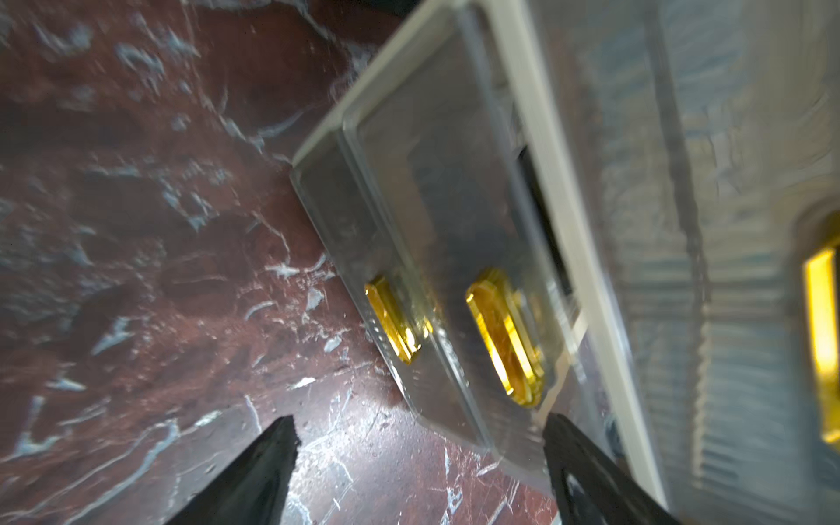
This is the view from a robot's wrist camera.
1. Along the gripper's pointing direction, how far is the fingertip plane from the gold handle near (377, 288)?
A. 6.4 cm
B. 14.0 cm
A
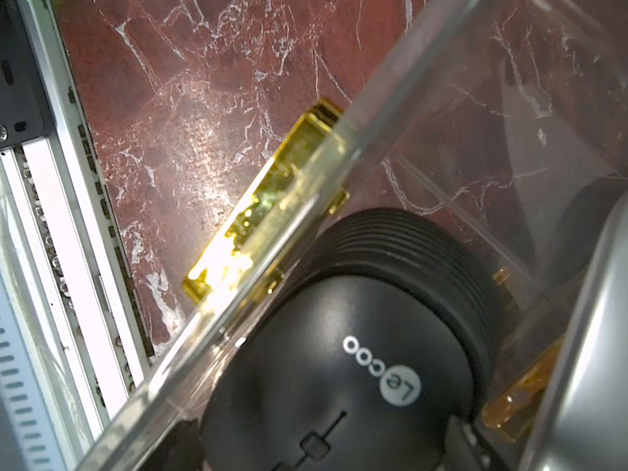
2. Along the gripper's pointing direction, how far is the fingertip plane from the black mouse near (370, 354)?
0.6 cm
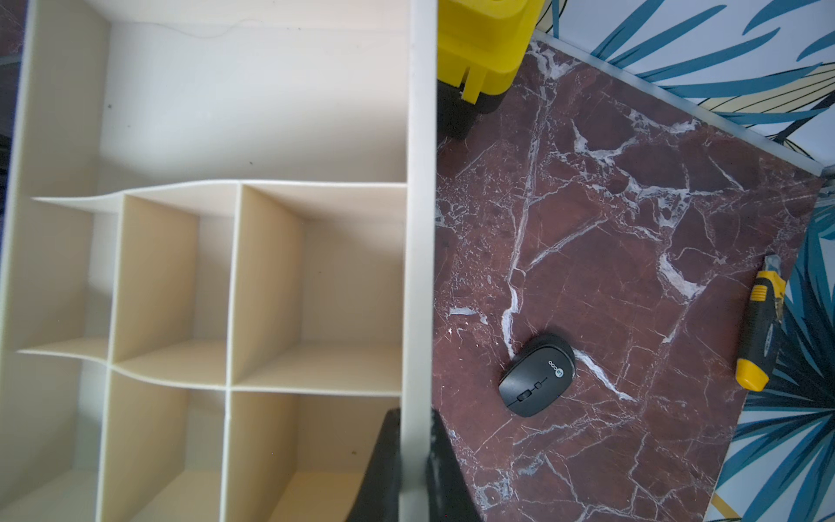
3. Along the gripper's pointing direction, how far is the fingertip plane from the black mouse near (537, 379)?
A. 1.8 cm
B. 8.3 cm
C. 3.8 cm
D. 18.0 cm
D
